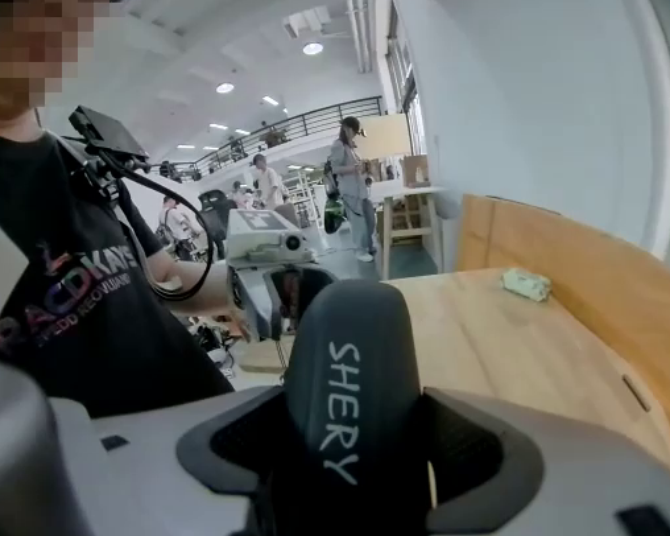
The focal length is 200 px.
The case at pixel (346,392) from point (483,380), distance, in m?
0.437 meters
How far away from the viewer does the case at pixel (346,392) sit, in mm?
77 millimeters
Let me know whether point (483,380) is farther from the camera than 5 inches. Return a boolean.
true
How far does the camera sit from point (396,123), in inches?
103.3 inches
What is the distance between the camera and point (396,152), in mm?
2783 millimeters
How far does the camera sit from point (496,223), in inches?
33.2 inches
